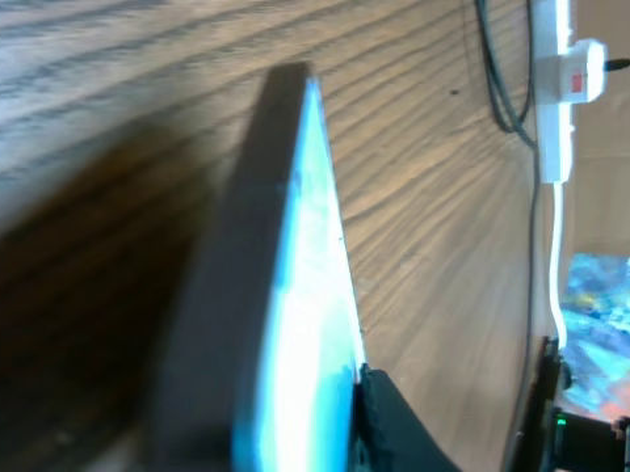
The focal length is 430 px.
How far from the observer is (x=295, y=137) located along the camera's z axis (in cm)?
6.8

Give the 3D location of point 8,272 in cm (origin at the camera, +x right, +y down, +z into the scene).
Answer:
(-5.0, 0.6, 7.2)

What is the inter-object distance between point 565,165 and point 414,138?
368 mm

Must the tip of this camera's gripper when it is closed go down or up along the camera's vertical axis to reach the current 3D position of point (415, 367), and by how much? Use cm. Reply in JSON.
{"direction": "down", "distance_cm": 3.2}

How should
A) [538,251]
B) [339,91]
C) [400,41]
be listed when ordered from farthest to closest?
[538,251], [400,41], [339,91]

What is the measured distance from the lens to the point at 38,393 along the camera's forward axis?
77 mm

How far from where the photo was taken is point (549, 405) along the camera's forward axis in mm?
467

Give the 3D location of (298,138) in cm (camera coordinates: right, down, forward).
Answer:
(-0.2, -1.5, 6.7)

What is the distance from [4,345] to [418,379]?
0.185 m

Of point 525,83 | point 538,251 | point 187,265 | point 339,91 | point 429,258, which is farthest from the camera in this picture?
point 538,251

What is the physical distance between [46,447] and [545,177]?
0.527m

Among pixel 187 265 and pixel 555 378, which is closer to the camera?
pixel 187 265

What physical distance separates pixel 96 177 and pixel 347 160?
0.088 m

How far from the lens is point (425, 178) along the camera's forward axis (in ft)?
0.687

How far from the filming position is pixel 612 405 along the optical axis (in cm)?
103.1

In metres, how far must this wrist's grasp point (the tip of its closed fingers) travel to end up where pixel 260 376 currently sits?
0.052

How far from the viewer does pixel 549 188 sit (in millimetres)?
522

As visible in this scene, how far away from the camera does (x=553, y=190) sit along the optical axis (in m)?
0.550

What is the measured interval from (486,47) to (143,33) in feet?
0.814

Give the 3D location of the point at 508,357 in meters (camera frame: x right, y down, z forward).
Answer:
(0.183, 0.115, 0.391)

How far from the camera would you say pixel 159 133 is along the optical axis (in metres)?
0.093

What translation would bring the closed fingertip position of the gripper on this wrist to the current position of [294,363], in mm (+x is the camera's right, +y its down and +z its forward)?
(-7, -17, -39)

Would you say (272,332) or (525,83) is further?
(525,83)

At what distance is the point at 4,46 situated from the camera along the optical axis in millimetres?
71

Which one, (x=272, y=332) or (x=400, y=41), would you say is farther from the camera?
(x=400, y=41)

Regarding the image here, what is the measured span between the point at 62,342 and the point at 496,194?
0.312 metres

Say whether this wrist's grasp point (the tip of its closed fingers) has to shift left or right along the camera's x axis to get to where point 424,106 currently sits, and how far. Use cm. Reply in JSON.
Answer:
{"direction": "right", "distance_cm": 4.9}
